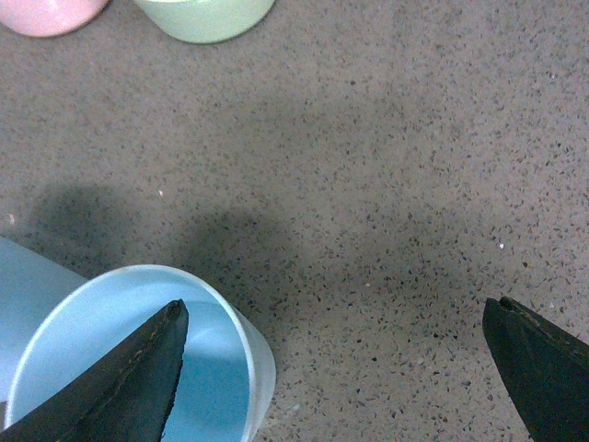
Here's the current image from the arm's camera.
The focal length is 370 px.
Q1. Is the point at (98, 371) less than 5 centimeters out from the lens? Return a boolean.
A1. false

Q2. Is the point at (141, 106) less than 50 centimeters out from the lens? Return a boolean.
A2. true

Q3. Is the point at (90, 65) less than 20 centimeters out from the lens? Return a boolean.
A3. false

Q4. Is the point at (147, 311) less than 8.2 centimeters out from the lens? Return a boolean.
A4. false

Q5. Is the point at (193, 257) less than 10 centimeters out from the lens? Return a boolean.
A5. false

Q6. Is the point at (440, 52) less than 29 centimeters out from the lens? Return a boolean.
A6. true

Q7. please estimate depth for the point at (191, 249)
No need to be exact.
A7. 21 centimeters.

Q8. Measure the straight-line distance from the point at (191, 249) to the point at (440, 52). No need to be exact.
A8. Around 19 centimeters, point to point.

